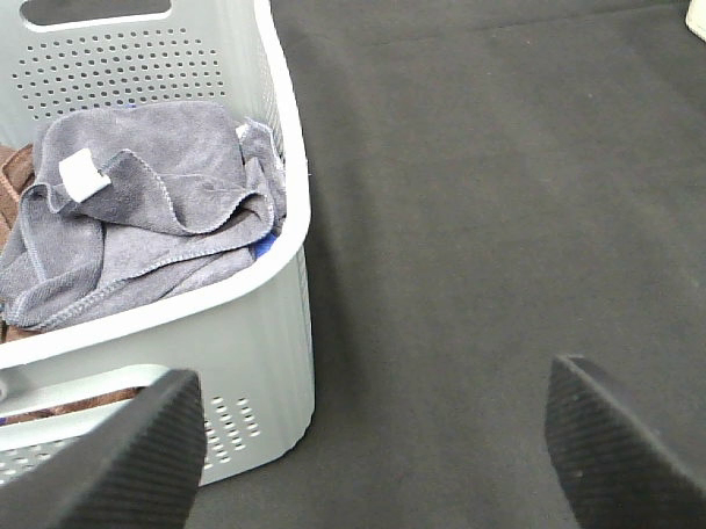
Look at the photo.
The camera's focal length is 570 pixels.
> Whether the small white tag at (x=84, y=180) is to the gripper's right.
no
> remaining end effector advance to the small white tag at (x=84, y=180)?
~26.6cm
